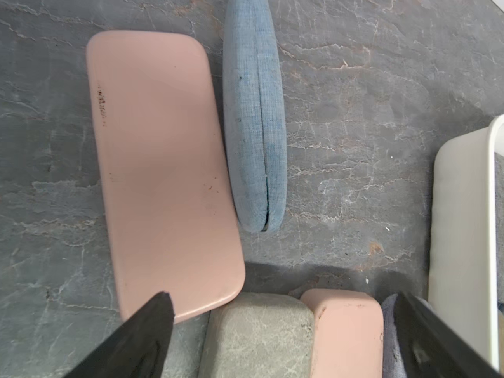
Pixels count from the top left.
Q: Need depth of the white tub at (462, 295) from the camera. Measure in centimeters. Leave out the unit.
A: 22.7
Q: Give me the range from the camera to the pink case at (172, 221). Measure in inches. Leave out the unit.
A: 5.9
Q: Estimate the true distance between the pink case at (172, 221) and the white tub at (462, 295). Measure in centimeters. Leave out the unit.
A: 24.6
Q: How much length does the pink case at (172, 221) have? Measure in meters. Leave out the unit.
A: 0.161
